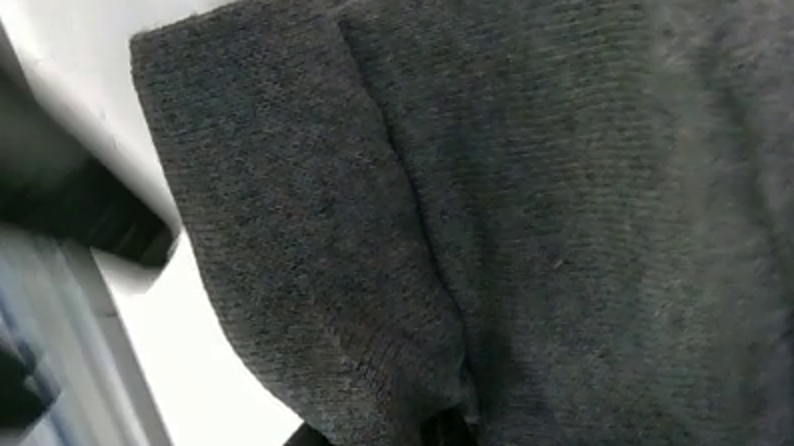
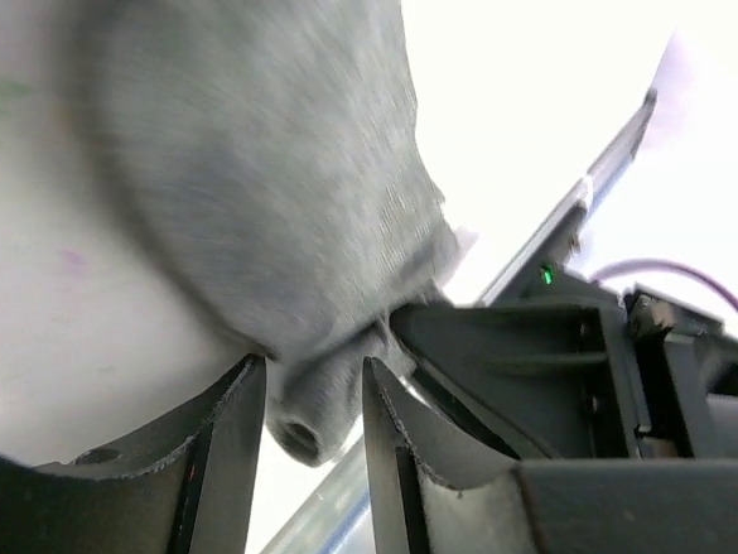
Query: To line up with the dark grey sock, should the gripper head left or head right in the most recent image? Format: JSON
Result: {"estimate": "left"}
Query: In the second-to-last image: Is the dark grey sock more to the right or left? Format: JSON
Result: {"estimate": "right"}
